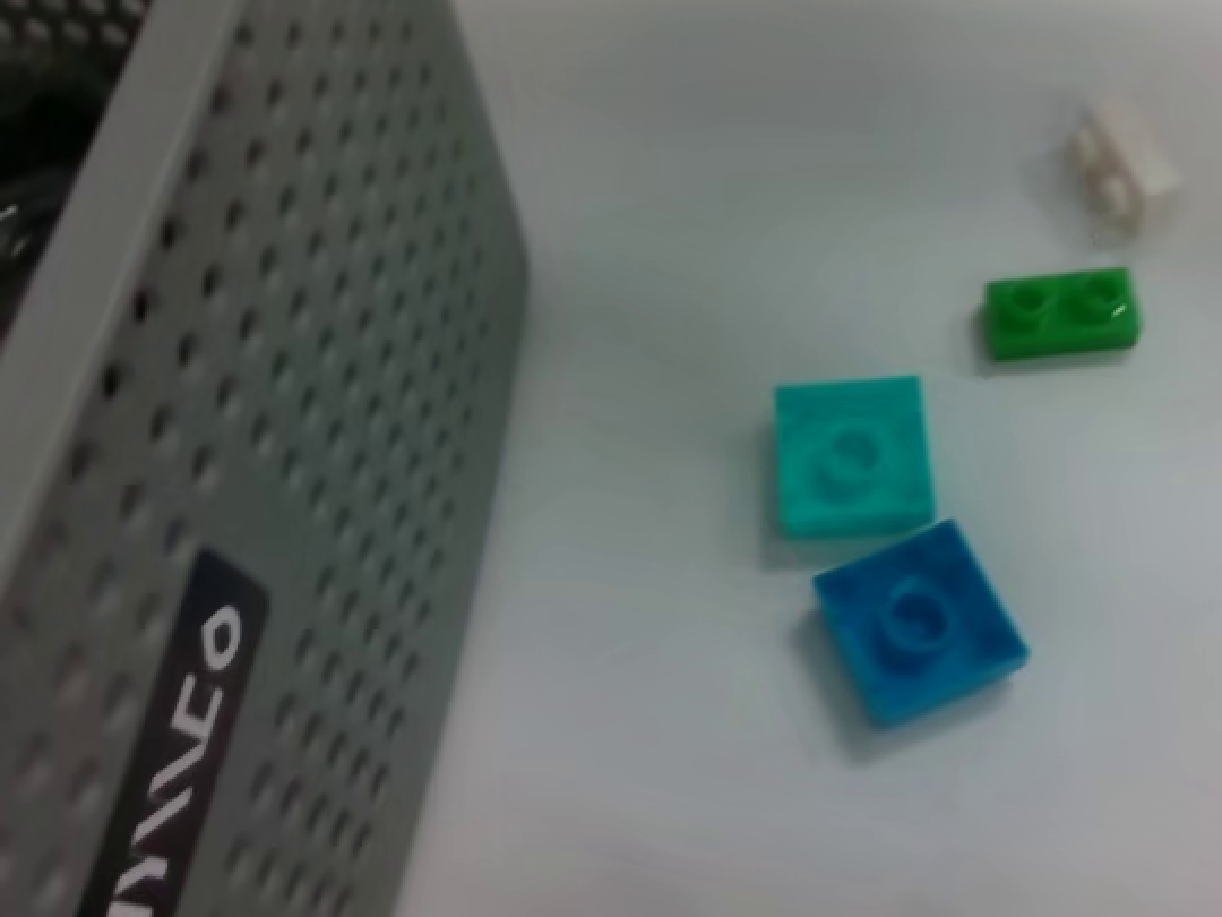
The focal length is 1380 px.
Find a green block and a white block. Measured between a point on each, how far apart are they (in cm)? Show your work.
Green block: at (1062, 315), depth ≈ 30.0 cm
White block: at (1128, 159), depth ≈ 31.7 cm
Gap across the image ≈ 4.2 cm
Depth gap = 31.7 - 30.0 = 1.7 cm
Straight-line distance = √(gap across the image² + depth gap²) = √(4.2² + 1.7²) = 4.5 cm
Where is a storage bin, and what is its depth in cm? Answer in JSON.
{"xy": [250, 474], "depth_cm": 18.5}
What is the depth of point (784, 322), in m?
0.315
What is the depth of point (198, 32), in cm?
15.9
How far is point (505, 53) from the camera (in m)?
0.363
